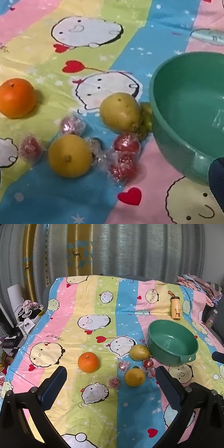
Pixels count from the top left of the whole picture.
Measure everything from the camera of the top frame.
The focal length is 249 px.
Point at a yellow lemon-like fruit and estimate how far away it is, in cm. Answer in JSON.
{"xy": [70, 156], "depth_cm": 26.4}
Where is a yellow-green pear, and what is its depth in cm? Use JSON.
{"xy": [120, 112], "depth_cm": 31.5}
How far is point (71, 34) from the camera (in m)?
0.558
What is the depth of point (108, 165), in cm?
27.4
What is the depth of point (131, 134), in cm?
30.7
